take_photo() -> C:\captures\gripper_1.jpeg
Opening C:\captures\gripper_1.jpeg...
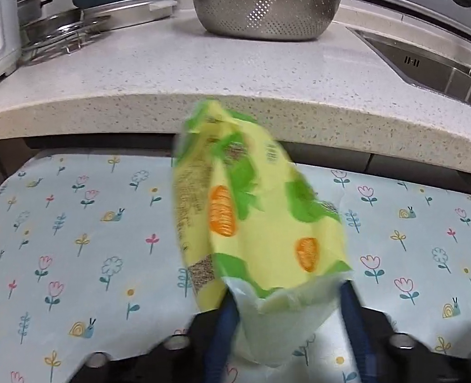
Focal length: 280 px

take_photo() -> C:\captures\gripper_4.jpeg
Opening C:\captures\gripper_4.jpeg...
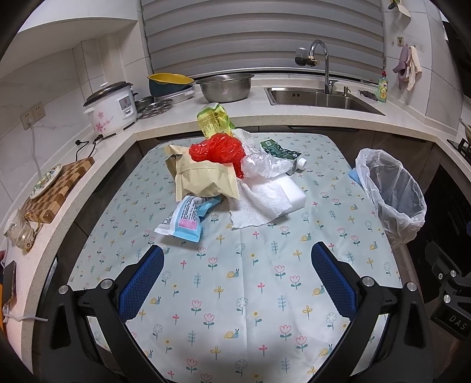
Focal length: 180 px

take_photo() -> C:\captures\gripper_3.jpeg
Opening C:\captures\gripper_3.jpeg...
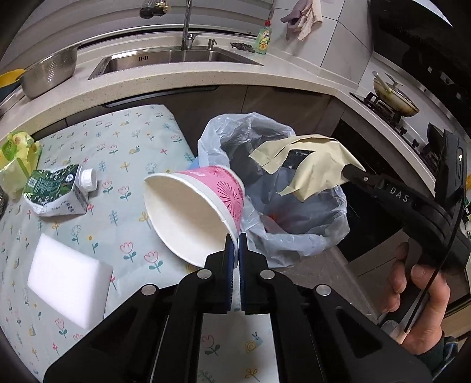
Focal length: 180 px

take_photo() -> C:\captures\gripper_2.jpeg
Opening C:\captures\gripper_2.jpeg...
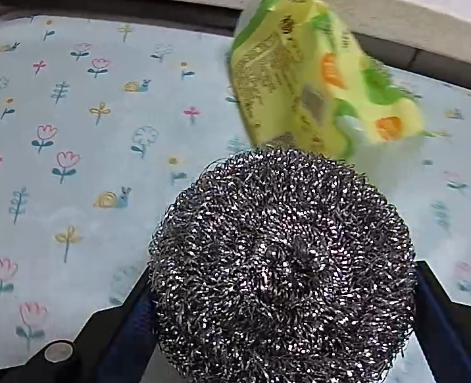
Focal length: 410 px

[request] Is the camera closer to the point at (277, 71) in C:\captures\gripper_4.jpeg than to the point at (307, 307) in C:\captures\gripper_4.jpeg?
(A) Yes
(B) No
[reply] (B) No
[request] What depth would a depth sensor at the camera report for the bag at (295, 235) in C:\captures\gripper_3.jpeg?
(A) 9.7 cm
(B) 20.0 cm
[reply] (B) 20.0 cm
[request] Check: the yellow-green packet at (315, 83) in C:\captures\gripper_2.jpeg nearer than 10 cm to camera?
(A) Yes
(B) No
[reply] (B) No
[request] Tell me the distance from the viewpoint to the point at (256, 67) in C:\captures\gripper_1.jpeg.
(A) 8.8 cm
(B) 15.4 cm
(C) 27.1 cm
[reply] (C) 27.1 cm
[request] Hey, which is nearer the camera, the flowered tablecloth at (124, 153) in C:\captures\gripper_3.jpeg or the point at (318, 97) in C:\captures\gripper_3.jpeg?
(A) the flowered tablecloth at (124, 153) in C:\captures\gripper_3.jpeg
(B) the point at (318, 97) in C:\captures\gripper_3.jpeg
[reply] (A) the flowered tablecloth at (124, 153) in C:\captures\gripper_3.jpeg
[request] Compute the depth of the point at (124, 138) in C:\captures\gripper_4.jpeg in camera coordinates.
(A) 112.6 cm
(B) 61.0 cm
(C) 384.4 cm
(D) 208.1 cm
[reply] (B) 61.0 cm
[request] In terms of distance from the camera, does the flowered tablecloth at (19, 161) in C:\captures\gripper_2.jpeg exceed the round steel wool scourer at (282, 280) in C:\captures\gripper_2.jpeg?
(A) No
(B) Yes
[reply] (B) Yes
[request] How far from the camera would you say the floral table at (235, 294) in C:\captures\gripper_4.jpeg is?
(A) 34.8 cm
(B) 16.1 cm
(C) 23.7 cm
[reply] (C) 23.7 cm
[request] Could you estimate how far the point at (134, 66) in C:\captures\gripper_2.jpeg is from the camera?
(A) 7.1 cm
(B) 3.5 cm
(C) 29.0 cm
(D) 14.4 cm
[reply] (C) 29.0 cm
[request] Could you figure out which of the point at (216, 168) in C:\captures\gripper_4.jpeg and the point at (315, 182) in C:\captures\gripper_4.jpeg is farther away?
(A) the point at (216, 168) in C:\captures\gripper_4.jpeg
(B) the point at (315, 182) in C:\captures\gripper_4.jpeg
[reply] (B) the point at (315, 182) in C:\captures\gripper_4.jpeg
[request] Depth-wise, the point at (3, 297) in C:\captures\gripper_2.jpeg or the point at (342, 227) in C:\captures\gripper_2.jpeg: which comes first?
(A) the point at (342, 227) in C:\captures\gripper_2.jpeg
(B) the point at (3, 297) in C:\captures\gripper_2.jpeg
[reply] (A) the point at (342, 227) in C:\captures\gripper_2.jpeg
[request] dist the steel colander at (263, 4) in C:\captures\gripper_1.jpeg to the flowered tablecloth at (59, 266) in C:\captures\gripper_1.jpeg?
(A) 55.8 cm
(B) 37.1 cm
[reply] (B) 37.1 cm
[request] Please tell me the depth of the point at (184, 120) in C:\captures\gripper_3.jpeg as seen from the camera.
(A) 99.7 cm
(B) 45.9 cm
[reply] (B) 45.9 cm
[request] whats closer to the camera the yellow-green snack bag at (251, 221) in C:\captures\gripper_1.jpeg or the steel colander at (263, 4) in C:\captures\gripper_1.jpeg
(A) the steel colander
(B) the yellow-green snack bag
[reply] (B) the yellow-green snack bag
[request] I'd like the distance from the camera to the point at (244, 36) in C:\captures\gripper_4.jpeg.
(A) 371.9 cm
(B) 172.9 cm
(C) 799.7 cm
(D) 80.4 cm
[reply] (D) 80.4 cm
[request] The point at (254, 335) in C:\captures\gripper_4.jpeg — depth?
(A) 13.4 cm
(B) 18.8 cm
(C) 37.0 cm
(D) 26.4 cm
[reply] (B) 18.8 cm
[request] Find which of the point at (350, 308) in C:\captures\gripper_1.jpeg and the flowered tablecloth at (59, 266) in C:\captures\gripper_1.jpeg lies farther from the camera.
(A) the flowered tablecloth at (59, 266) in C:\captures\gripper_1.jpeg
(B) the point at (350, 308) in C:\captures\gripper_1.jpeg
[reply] (A) the flowered tablecloth at (59, 266) in C:\captures\gripper_1.jpeg
